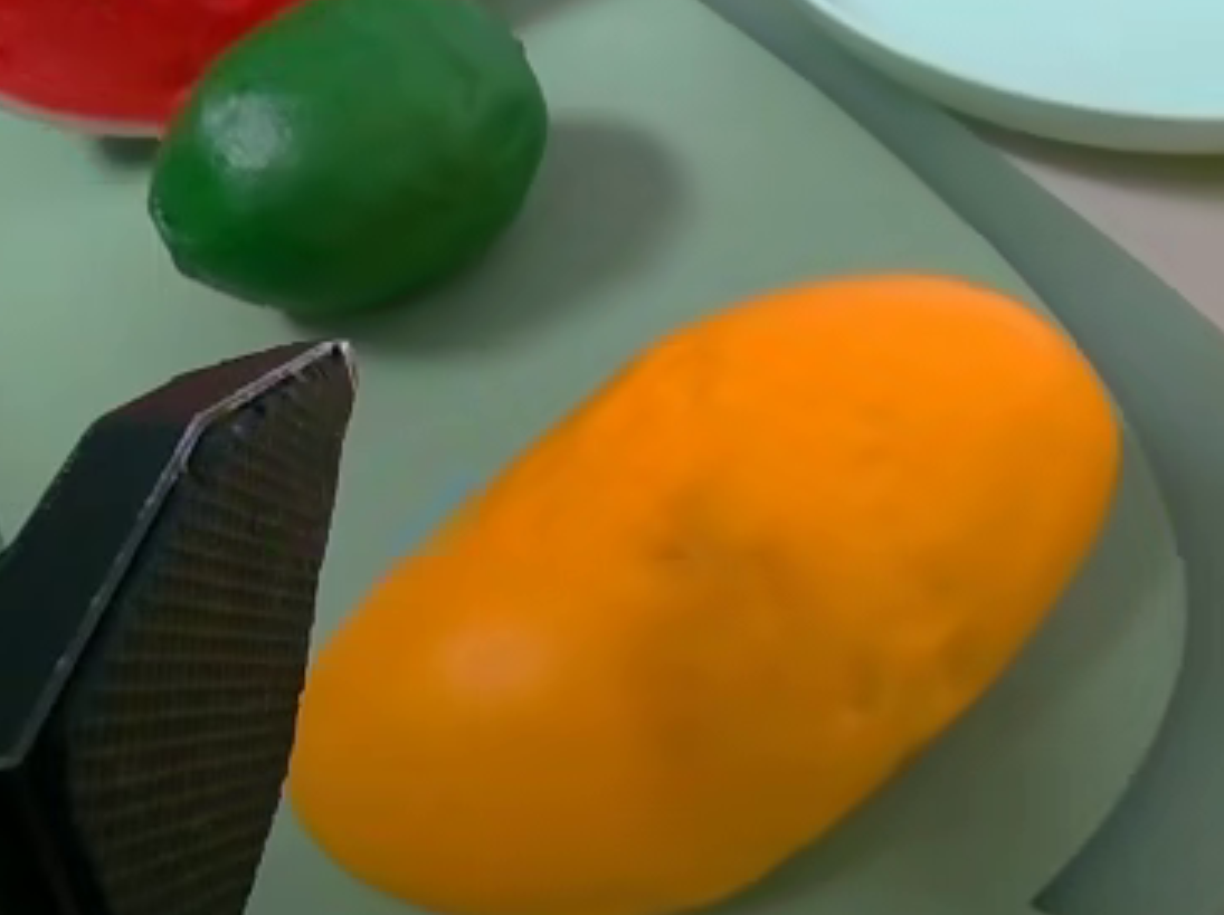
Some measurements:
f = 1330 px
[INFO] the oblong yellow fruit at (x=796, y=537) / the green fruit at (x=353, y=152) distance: 0.11 metres
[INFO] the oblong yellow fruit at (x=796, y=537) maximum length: 0.11 metres
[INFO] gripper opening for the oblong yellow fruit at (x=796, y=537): 0.06 metres
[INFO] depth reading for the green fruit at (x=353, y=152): 0.22 metres
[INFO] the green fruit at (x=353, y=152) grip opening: 0.07 metres
